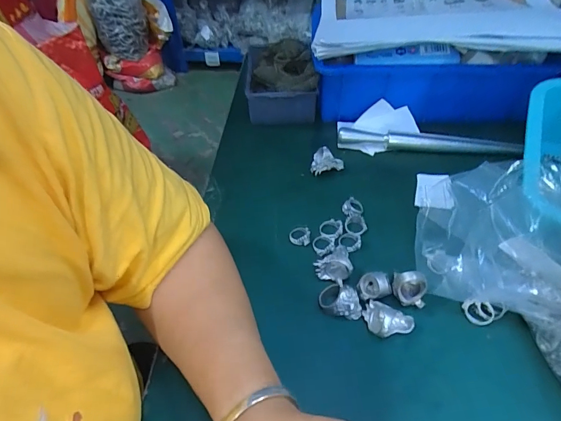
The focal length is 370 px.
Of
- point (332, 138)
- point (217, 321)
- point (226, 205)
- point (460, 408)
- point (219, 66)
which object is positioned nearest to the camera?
point (217, 321)

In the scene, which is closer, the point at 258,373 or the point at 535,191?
the point at 258,373

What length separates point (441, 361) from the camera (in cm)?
30.5

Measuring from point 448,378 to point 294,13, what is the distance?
246.3 centimetres

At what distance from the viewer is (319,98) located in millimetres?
486

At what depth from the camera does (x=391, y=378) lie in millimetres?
300

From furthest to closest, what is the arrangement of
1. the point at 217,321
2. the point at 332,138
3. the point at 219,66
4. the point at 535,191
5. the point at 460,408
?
the point at 219,66
the point at 332,138
the point at 535,191
the point at 460,408
the point at 217,321

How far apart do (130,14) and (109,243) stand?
2.65m

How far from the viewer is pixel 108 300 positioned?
0.26 metres

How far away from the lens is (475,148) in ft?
1.51

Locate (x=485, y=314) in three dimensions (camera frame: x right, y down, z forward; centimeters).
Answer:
(17.4, 8.9, 32.6)

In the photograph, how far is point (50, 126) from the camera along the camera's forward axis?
158 mm

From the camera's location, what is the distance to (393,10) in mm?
529

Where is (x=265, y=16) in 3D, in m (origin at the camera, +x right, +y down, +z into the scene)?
(-0.102, -1.230, 2.358)

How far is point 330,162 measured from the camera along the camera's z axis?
438mm

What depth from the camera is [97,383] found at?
0.19 m

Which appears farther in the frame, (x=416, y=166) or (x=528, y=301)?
(x=416, y=166)

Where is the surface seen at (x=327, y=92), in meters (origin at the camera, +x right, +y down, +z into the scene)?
(0.059, -0.150, 0.479)

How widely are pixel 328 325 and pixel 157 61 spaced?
2.54 metres

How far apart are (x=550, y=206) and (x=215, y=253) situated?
0.912 ft

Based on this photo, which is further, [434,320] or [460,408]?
[434,320]

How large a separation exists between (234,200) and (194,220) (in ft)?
0.54

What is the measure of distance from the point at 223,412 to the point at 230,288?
0.09m
